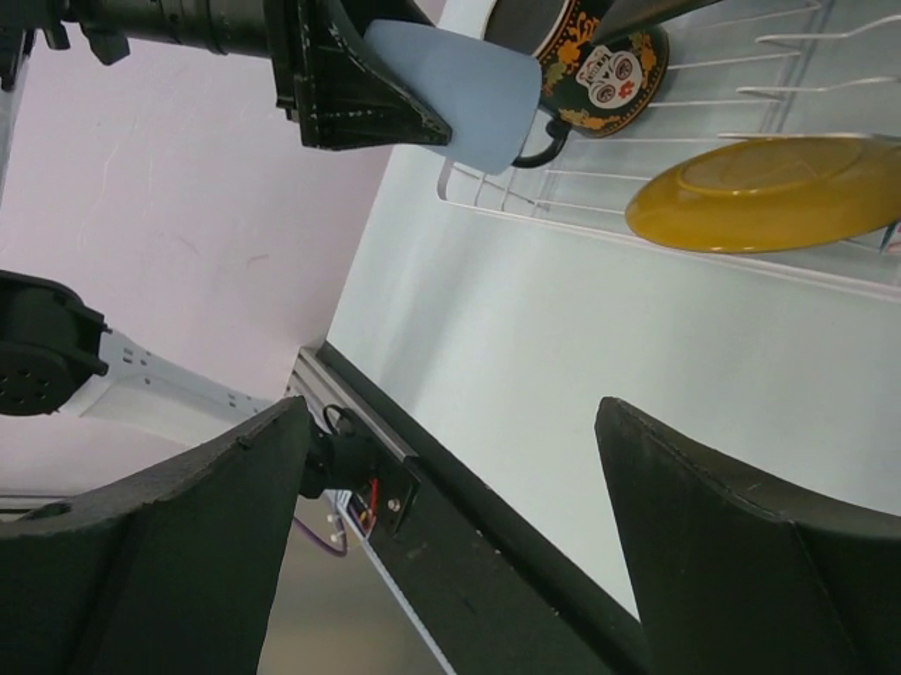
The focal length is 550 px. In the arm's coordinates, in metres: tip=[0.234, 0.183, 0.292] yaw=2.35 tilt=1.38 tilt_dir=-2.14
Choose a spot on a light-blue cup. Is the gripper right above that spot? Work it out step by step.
Light-blue cup: pixel (483, 85)
Where the gripper would land: (815, 487)
Gap right in the image ~ -0.061 m
Gap up in the image ~ 0.222 m
Image right, in the arm's axes = (cos(yaw), sin(yaw)) = (cos(2.35), sin(2.35)) = (-0.703, 0.711)
Image up, in the arm's axes = (-sin(yaw), cos(yaw)) = (-0.711, -0.703)
Move = gap right * image right + gap up * image up = -0.061 * (-0.703, 0.711) + 0.222 * (-0.711, -0.703) = (-0.115, -0.199) m
New position = tip + move = (0.234, 0.183) + (-0.115, -0.199) = (0.119, -0.016) m
Length of the move = sqrt((-0.115)**2 + (-0.199)**2) = 0.230 m
Lined up (within 0.02 m)? 0.230 >= 0.02, so no
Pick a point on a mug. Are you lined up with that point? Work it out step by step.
Mug: pixel (599, 87)
Where the gripper would land: (815, 487)
Gap right in the image ~ -0.054 m
Gap up in the image ~ 0.297 m
Image right, in the arm's axes = (cos(yaw), sin(yaw)) = (cos(2.35), sin(2.35)) = (-0.703, 0.711)
Image up, in the arm's axes = (-sin(yaw), cos(yaw)) = (-0.711, -0.703)
Move = gap right * image right + gap up * image up = -0.054 * (-0.703, 0.711) + 0.297 * (-0.711, -0.703) = (-0.173, -0.247) m
New position = tip + move = (0.234, 0.183) + (-0.173, -0.247) = (0.061, -0.064) m
Length of the move = sqrt((-0.173)**2 + (-0.247)**2) = 0.302 m
Lined up (within 0.02 m)? 0.302 >= 0.02, so no
